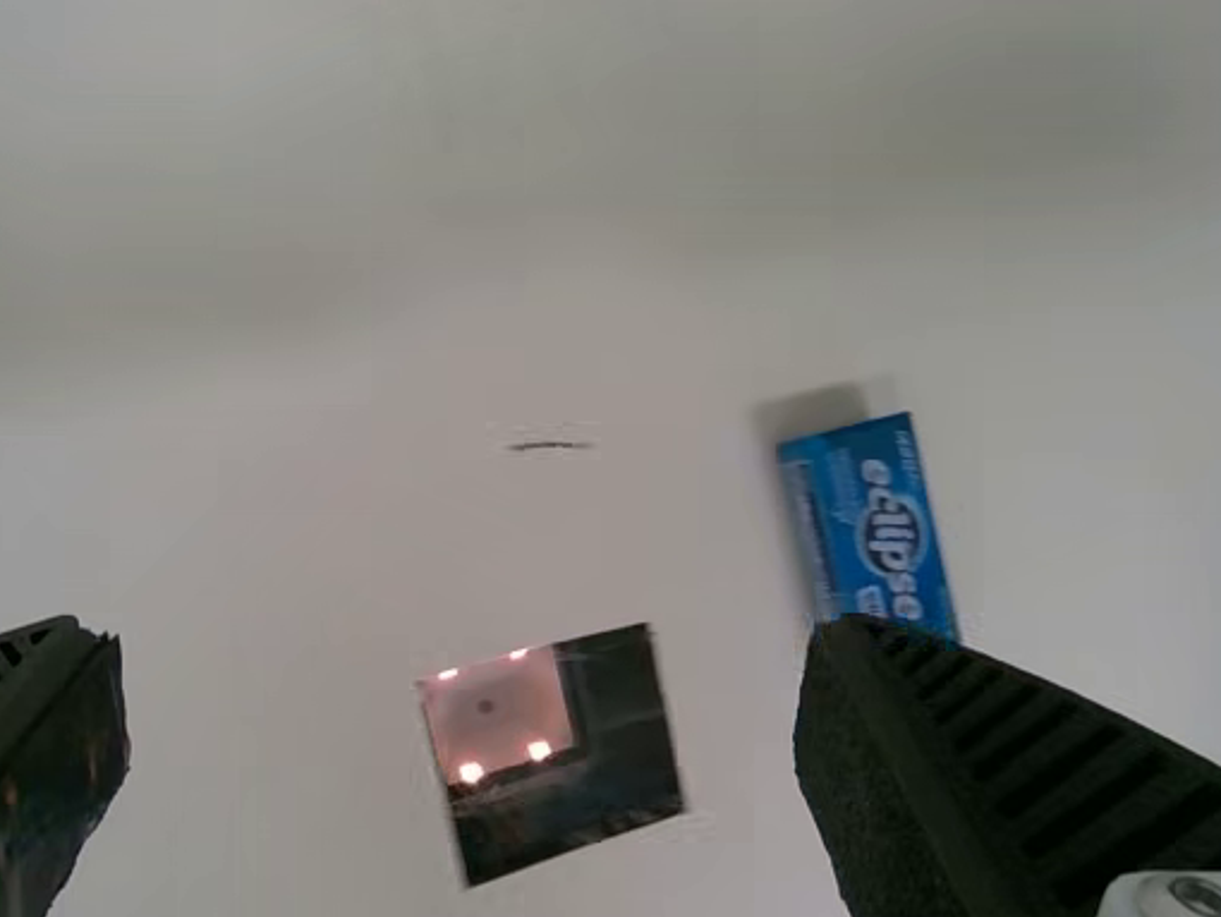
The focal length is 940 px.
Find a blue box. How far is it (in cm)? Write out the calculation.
Pixel: (855, 489)
Edge pixels: (805, 554), (933, 526)
Apparent size = sqrt((933 - 805)^2 + (554 - 526)^2) = 131 px
Actual size: about 3.7 cm
Distance = focal length * actual size / apparent size = 940 * 3.7 / 131 = 26.5 cm
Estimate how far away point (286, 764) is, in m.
0.245
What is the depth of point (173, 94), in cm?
23.3
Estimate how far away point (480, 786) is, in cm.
26.0
